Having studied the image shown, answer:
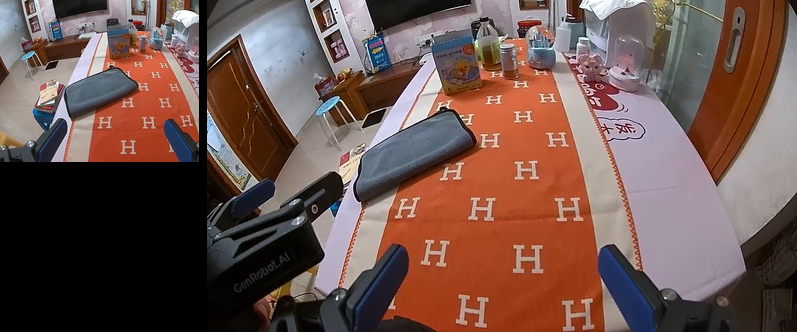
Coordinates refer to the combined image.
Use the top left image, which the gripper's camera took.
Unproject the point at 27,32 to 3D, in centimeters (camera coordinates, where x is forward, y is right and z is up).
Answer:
(316.1, -253.6, 168.6)

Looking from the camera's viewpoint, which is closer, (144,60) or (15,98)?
(144,60)

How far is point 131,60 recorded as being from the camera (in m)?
0.64

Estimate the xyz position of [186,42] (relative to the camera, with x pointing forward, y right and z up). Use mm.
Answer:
(601, 589, 279)

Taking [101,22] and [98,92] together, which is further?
[101,22]

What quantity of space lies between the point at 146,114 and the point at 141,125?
0.04 m

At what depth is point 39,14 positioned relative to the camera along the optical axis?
6.575 feet

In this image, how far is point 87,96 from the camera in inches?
18.18

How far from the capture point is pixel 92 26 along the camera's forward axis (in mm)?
2222

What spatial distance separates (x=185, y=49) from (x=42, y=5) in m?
2.72

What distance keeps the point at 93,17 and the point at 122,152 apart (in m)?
2.36

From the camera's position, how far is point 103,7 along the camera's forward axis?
1.90 metres

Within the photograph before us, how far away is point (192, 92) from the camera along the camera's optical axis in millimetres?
392

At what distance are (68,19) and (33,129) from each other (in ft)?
7.02

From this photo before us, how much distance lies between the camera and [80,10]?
197.5cm

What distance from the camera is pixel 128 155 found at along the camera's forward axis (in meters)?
0.28

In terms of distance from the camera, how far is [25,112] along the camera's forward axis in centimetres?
145.7

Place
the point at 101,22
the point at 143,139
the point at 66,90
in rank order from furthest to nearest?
the point at 101,22 > the point at 66,90 > the point at 143,139

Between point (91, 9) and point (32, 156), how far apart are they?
237.2 cm

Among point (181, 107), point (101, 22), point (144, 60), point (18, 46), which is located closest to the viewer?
point (181, 107)

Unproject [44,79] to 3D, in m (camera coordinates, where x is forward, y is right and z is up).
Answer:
(1.971, -1.019, 0.032)

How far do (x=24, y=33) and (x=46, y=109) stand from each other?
3667mm

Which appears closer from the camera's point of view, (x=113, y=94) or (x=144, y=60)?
(x=113, y=94)
